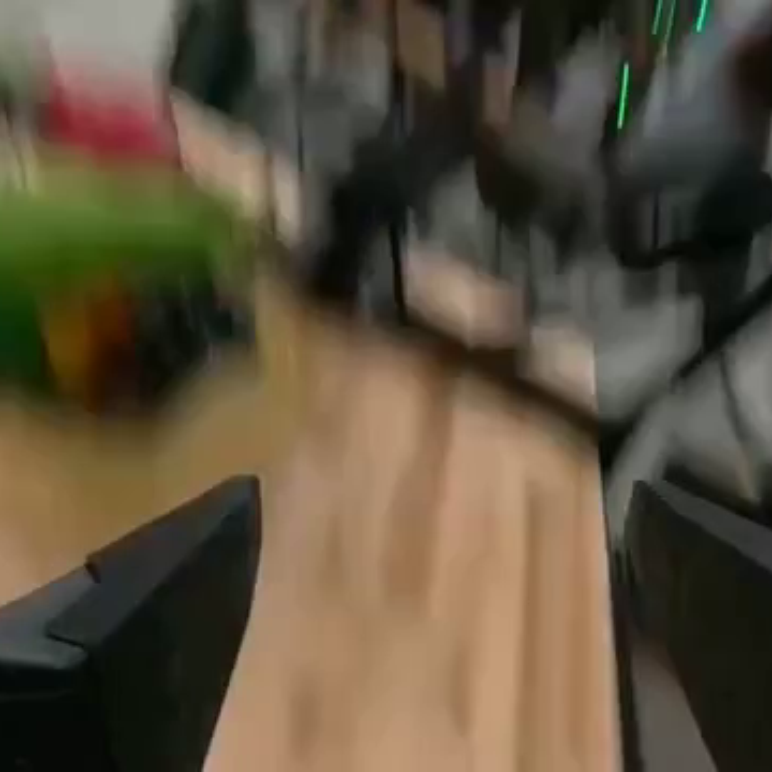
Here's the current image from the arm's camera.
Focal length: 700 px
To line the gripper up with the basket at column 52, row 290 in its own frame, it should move 228 mm left and 33 mm down.
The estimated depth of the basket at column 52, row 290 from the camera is 435 mm.
